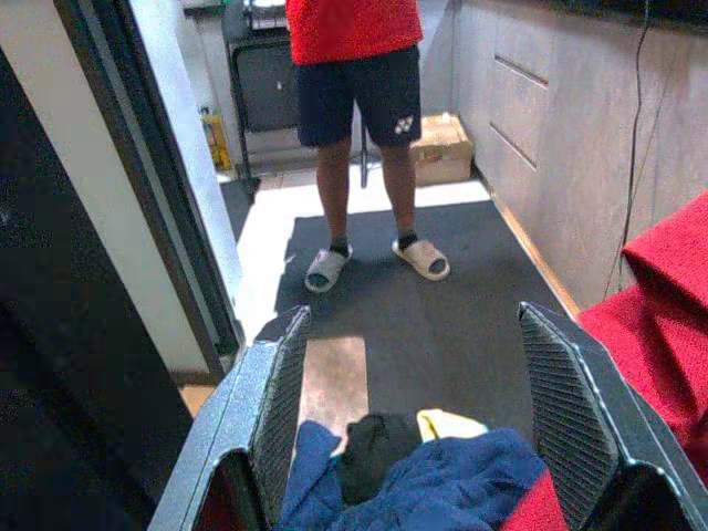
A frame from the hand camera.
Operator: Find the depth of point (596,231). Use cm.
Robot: About 105.7 centimeters from the camera.
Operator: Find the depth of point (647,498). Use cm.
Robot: About 6.5 centimeters from the camera.
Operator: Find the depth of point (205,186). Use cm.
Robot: About 107.7 centimeters from the camera.
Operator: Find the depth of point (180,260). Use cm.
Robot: About 96.9 centimeters from the camera.
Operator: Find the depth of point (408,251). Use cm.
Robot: About 140.2 centimeters from the camera.
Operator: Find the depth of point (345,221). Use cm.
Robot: About 139.2 centimeters from the camera.
